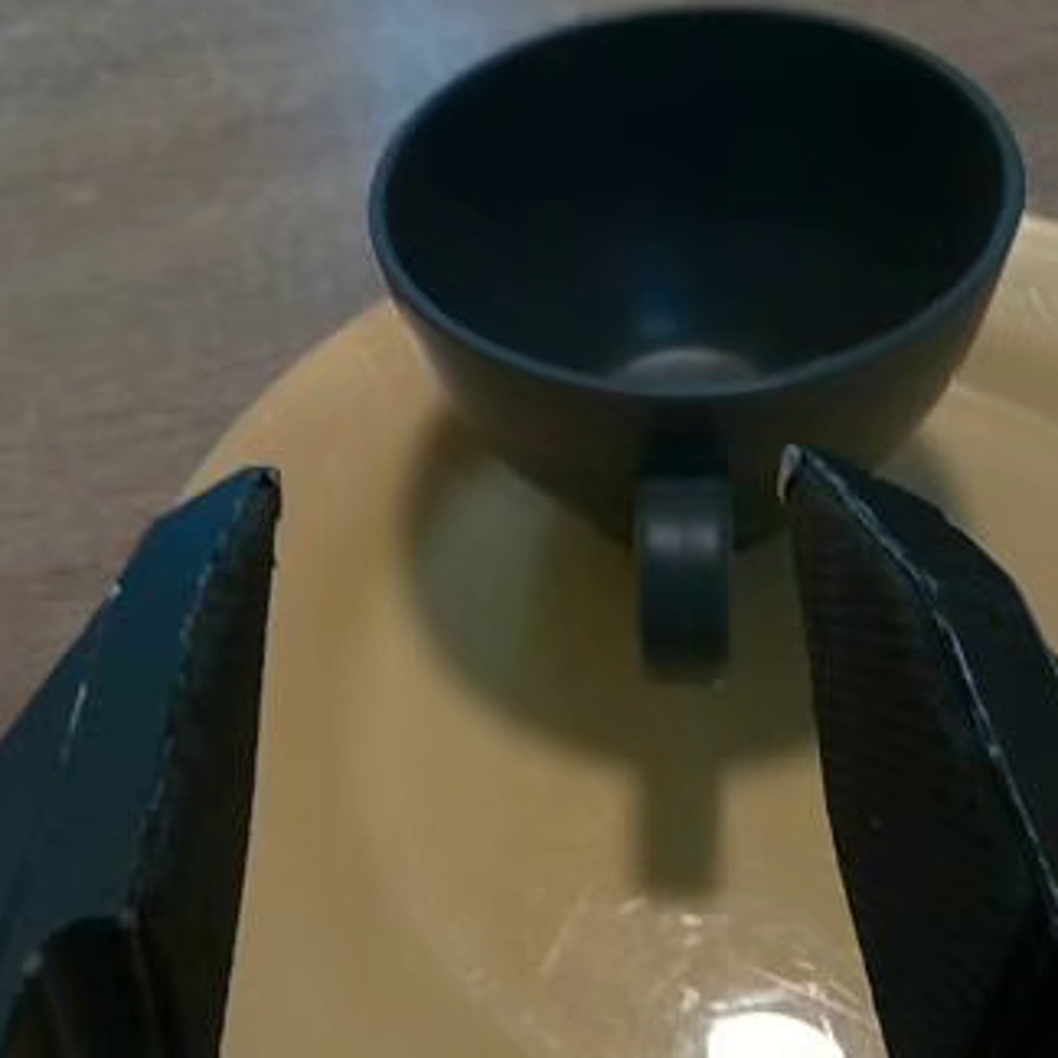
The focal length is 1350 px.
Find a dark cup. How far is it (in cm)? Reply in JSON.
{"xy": [697, 243], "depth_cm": 26.7}
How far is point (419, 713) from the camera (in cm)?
22.2
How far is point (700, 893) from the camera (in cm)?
19.6
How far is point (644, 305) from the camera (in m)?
0.268
